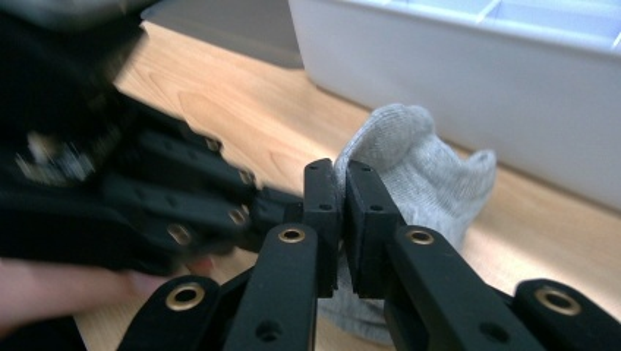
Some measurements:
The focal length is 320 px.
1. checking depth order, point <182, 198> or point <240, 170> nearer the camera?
I'd say point <182, 198>.
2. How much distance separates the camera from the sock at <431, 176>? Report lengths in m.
Close to 0.136 metres.
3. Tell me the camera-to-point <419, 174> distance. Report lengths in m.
Maybe 0.138 metres.
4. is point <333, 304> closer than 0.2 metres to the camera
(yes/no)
Yes
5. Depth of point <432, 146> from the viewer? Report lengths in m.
Its depth is about 0.131 metres.
